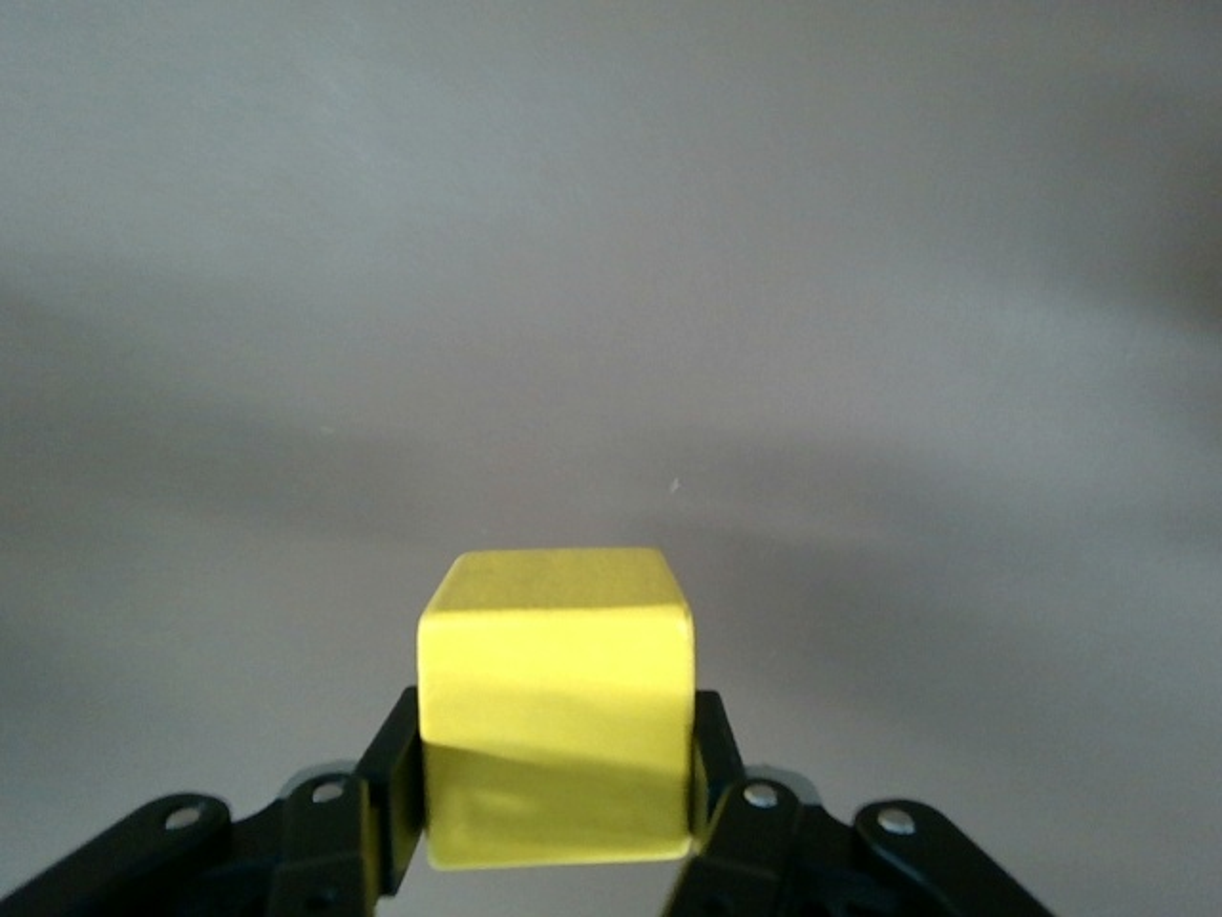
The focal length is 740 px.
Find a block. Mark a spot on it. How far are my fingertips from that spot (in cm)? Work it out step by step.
Where the fingertips would meet: at (567, 730), depth ~ 16.4 cm
Block: at (554, 654), depth ~ 13.5 cm
Forward = object depth - fingertip depth = 13.5 - 16.4 = -2.9 cm
Right of the fingertips ~ 0.0 cm
Down from the fingertips ~ -2.4 cm
Total distance = sqrt(forward**2 + right**2 + down**2) = sqrt((-2.9)**2 + 0.0**2 + (-2.4)**2) = 3.8 cm
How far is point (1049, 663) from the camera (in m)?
0.369
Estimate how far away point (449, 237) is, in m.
0.332
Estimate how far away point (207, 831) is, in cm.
10.7
